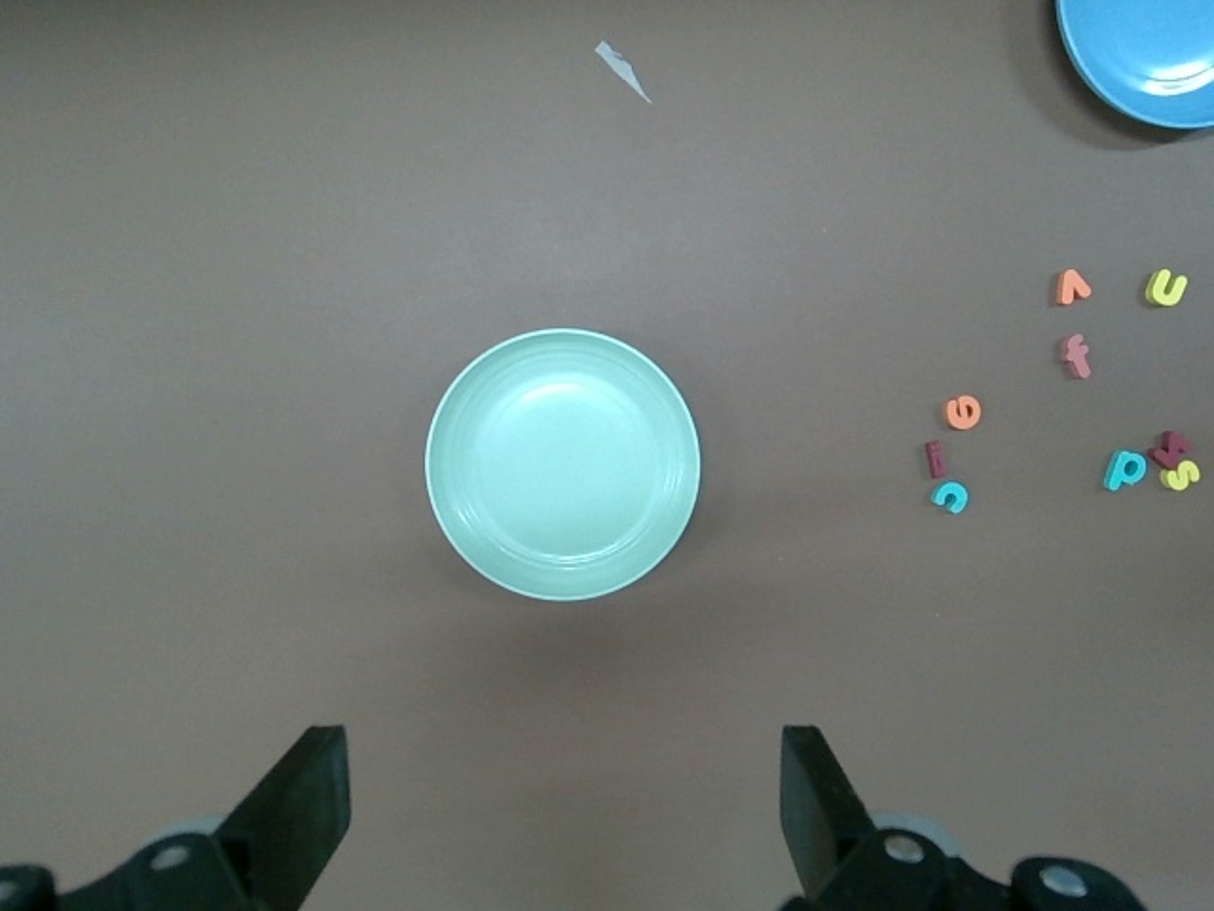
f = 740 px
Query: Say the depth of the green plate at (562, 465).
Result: 55 centimetres.
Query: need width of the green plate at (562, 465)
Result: Looks like 20 centimetres.
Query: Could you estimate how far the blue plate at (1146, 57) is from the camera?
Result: 53 centimetres, roughly.
